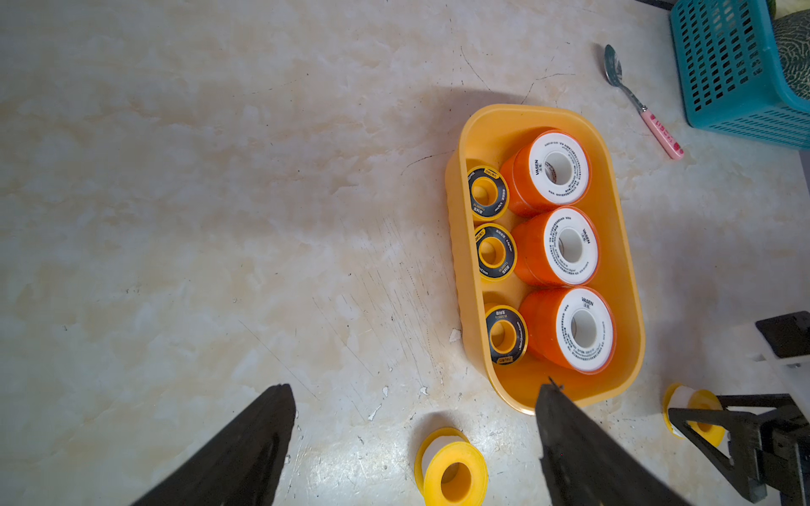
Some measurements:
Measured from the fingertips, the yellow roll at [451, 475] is 0.202 metres away.
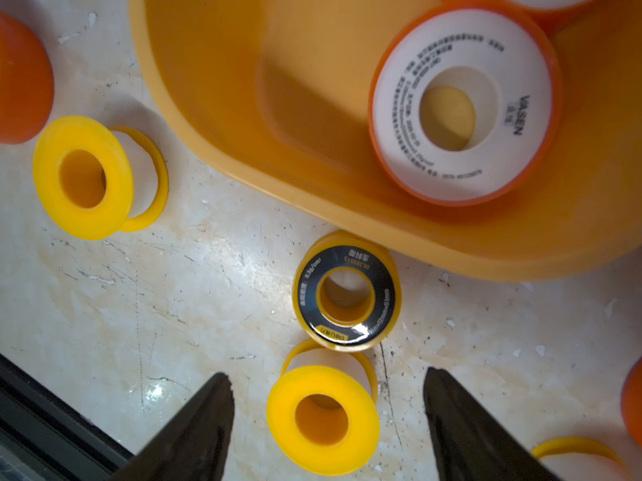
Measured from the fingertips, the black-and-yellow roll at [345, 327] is 0.042 metres away.
